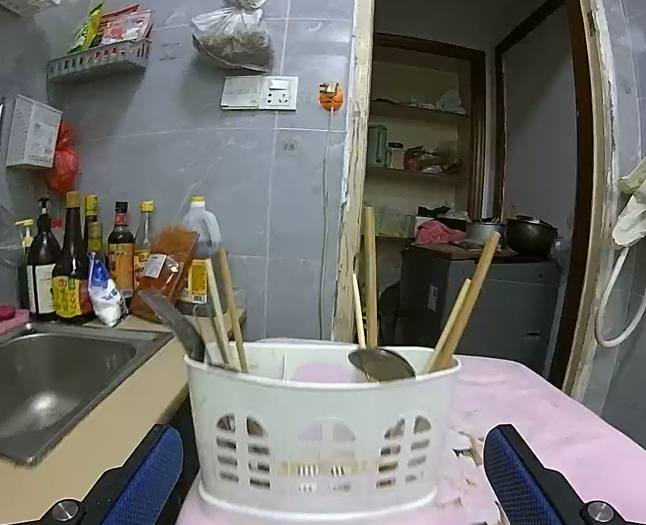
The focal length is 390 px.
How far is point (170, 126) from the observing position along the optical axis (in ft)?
2.753

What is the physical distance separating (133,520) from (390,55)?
2.452 m

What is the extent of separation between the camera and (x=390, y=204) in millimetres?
2199

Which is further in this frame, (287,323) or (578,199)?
(578,199)

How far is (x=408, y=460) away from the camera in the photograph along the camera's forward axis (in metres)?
0.232

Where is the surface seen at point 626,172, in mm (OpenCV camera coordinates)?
(861, -299, 848)

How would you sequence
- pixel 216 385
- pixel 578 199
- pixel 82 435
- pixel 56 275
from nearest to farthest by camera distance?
pixel 216 385 < pixel 82 435 < pixel 56 275 < pixel 578 199

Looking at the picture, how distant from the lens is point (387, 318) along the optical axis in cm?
190.2

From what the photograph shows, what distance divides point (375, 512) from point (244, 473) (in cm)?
9.7

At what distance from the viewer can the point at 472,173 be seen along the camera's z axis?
6.727 ft

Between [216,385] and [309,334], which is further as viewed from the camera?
[309,334]

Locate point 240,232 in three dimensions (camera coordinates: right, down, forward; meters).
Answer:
(-0.186, -0.070, 0.870)

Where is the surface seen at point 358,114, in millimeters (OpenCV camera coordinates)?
(81, -347, 861)

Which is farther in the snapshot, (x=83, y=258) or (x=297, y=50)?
(x=297, y=50)

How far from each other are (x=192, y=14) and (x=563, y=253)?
1428mm

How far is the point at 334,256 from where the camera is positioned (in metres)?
0.884

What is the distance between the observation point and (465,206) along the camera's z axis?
2.129 m

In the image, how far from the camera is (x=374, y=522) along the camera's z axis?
9.01 inches

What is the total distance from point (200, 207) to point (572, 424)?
0.774 metres

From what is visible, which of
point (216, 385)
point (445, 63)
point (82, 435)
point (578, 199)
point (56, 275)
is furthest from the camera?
point (445, 63)

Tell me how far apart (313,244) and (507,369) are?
0.493 m

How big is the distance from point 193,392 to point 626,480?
41.4 centimetres

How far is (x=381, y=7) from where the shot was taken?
6.261 feet
